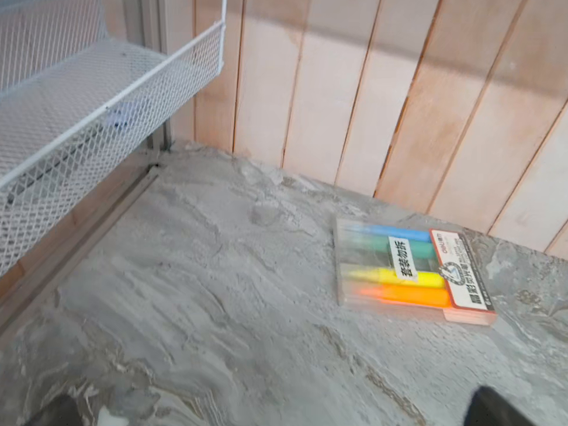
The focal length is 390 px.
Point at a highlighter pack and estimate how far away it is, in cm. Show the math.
Position in the image: (407, 270)
Edge pixels: (337, 263), (481, 279)
Span in the image = sqrt((481 - 337)**2 + (279 - 263)**2) = 145 px
Physical span ~ 13.4 cm
Depth = focal length * physical span / span in the image = 390 * 13.4 / 145 = 36.0 cm
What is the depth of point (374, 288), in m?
0.340
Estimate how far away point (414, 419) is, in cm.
27.8
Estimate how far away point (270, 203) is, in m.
0.427
